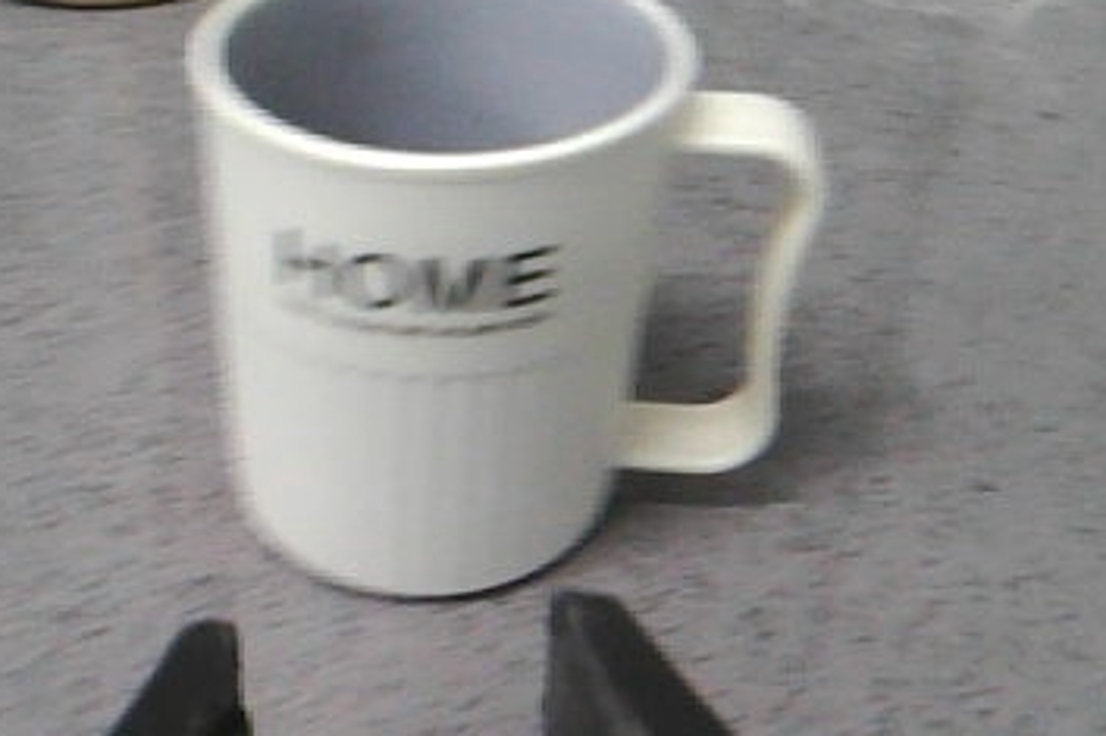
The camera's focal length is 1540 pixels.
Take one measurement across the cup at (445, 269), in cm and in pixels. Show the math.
Actual span ≈ 10.5 cm
Edges: (215, 293), (813, 231)
Span in the image = sqrt((813 - 215)^2 + (293 - 231)^2) = 601 px
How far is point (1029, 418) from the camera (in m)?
0.33
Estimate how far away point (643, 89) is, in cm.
26.8
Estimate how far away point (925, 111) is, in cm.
44.1
